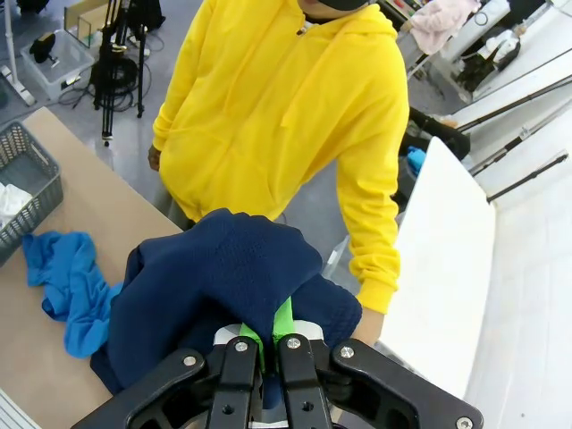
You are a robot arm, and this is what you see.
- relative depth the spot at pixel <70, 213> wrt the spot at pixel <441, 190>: -73.2 centimetres
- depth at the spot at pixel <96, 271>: 58.5 centimetres
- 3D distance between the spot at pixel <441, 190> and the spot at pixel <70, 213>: 144.7 centimetres
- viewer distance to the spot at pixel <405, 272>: 107.6 centimetres
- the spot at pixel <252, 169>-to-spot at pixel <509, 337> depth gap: 73.6 centimetres
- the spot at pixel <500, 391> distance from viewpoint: 123.9 centimetres
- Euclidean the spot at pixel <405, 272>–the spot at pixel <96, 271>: 94.5 centimetres
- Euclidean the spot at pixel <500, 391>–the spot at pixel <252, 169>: 160.9 centimetres
